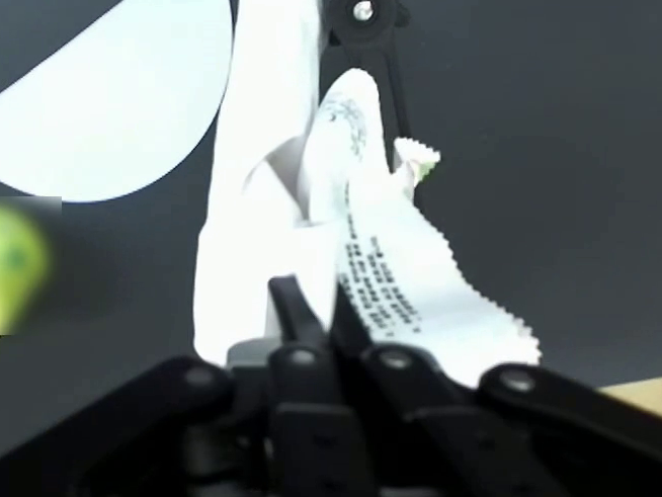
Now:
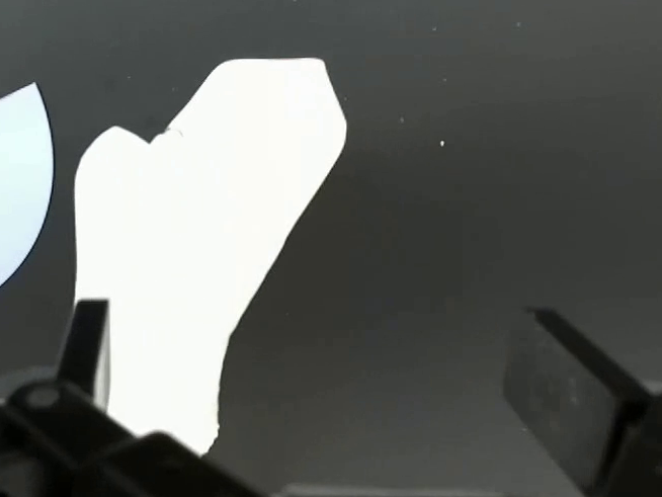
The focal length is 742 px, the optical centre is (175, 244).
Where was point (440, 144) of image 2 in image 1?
out of view
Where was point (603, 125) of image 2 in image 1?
out of view
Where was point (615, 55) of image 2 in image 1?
out of view
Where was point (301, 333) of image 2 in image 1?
[503, 158]
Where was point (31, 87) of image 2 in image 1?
out of view
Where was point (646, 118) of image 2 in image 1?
out of view
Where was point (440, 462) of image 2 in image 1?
out of view
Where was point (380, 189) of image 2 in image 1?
out of view
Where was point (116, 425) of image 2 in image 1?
on the gripper
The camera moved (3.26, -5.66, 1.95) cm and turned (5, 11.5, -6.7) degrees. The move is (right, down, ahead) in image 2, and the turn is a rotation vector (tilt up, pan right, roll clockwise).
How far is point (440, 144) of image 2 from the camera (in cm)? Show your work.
Same point in image 1: out of view, so can't triangulate
Depth ≈ 47.5 cm
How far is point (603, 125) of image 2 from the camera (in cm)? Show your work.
Same point in image 1: out of view, so can't triangulate
Depth ≈ 46.4 cm
